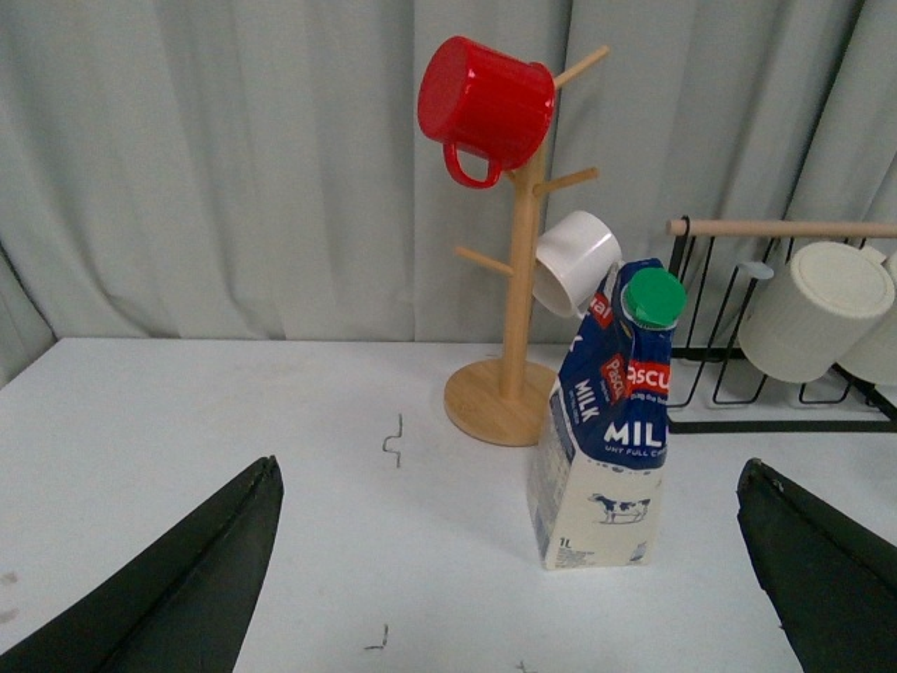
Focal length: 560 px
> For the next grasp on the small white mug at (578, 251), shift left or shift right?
It's right for the small white mug at (578, 251).
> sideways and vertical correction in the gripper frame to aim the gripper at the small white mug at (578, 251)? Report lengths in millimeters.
Go 97 mm right and 91 mm down.
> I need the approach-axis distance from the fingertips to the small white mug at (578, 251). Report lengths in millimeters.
Roughly 352 mm.
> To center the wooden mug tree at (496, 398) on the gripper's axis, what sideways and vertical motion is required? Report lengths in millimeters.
It's 36 mm right and 231 mm down.
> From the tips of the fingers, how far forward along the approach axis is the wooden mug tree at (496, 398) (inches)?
Estimated 13.6 in.
